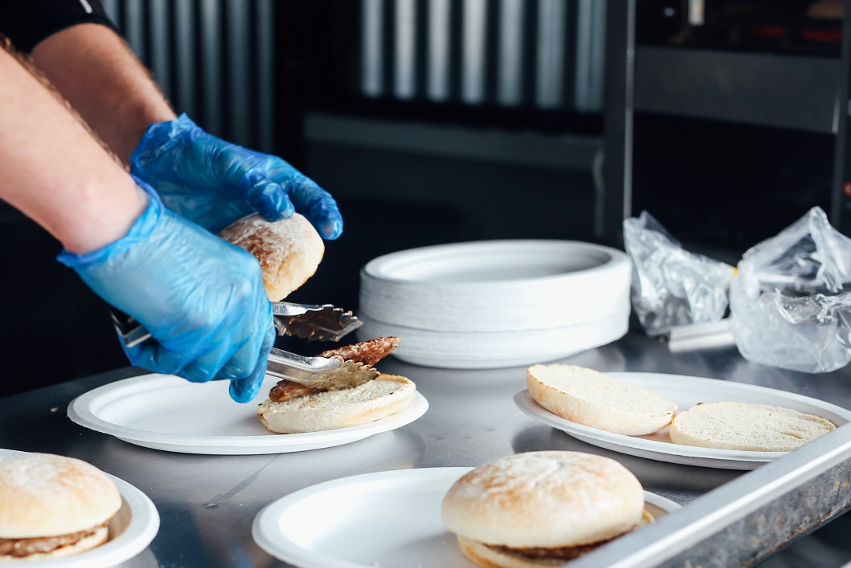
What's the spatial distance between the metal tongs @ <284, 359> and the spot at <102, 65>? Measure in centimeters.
Roughly 32.8 centimeters.
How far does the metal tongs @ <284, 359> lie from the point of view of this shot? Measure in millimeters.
I'd estimate 1093 millimeters.
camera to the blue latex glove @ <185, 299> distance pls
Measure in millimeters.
Its depth is about 970 millimeters.
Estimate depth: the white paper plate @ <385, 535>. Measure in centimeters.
I'd say 92.0 centimeters.
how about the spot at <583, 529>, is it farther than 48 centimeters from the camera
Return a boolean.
true
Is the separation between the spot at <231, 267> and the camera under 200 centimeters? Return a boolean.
true
